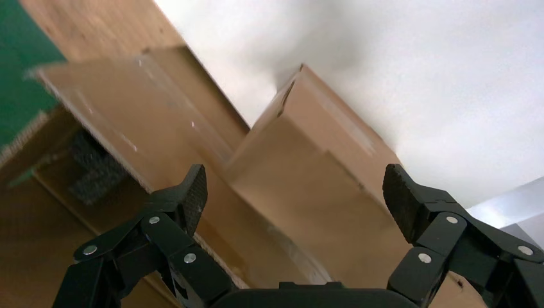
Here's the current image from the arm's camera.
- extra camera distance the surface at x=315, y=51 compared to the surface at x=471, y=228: 22.9 centimetres
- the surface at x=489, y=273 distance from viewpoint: 9.7 centimetres
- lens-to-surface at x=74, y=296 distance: 7.5 centimetres
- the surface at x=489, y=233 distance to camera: 9.9 centimetres
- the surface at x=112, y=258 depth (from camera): 9.2 centimetres
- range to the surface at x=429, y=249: 8.9 centimetres
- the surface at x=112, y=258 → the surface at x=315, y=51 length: 30.7 centimetres
